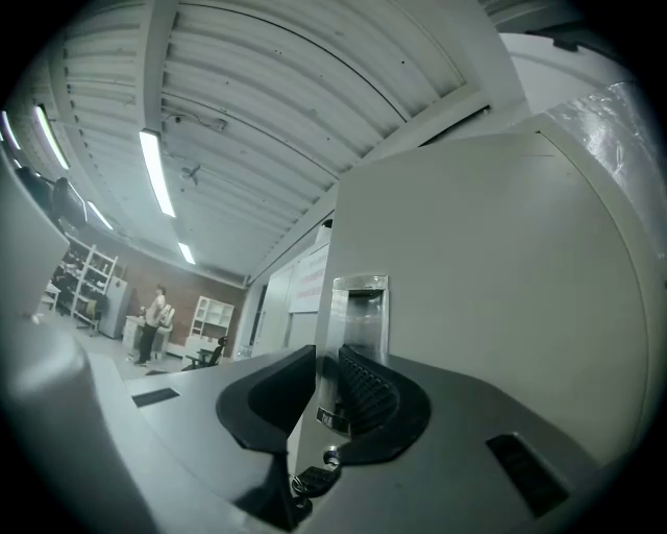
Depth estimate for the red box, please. I'd need a view that shows the red box, and this one doesn't.
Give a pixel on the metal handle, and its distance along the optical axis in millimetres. (360, 313), 111 millimetres
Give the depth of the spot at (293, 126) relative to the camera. The distance between the lens and the spot at (293, 126) is 929 millimetres.
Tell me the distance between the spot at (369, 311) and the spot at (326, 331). The distance from the spot at (369, 311) to the spot at (326, 331) is 36 millimetres.
